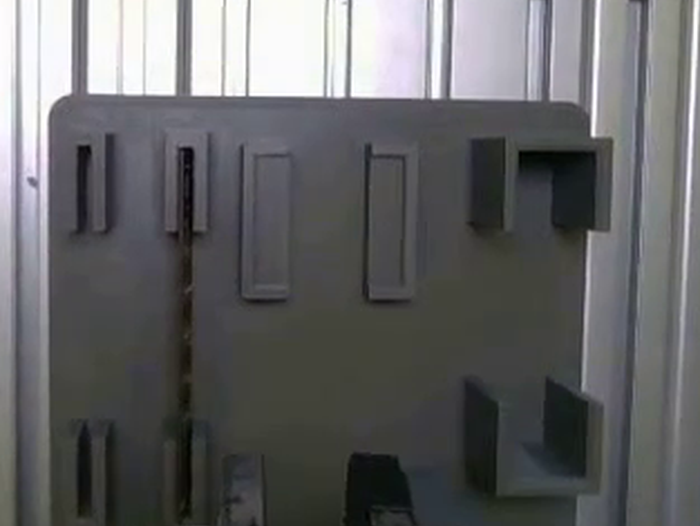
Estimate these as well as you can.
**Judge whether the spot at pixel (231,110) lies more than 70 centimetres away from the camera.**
No

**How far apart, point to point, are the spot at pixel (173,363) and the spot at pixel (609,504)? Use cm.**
18.5 centimetres

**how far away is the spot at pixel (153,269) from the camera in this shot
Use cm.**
32.6 centimetres

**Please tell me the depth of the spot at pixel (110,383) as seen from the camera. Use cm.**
32.9 centimetres

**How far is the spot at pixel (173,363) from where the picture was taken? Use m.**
0.332 metres

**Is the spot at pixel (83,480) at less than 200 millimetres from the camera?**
No

